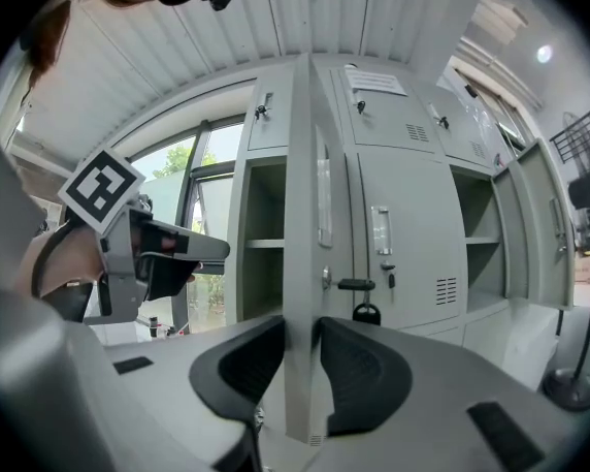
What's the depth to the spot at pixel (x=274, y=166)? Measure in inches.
16.3 inches
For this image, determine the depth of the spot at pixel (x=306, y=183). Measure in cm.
11.3 centimetres
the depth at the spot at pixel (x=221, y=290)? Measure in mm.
1189 millimetres
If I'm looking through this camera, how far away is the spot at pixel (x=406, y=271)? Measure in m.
0.291 metres
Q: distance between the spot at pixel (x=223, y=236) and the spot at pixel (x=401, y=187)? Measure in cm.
130.4 centimetres
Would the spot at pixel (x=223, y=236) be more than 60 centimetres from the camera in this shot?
yep
